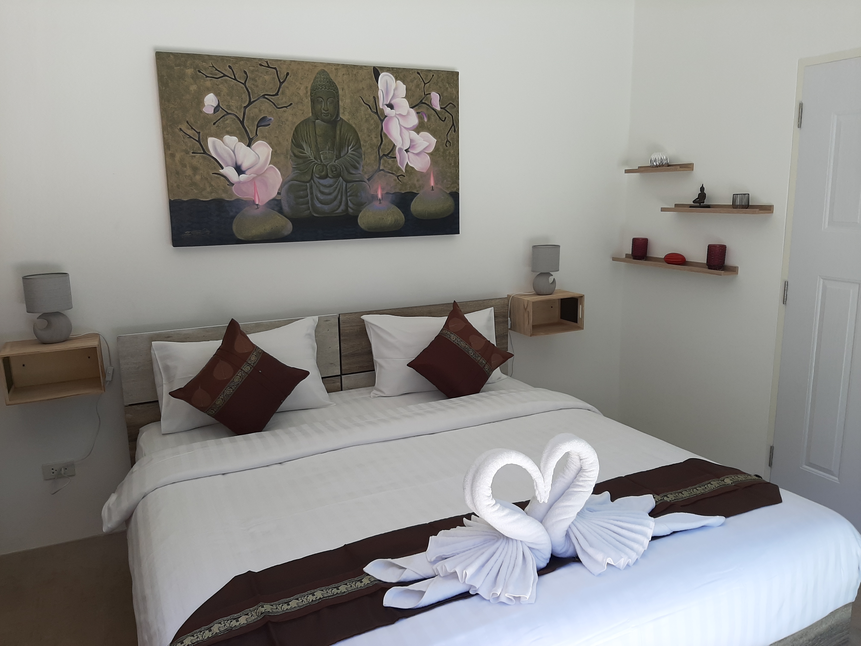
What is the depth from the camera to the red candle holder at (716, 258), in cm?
321.6
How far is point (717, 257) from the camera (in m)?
3.17
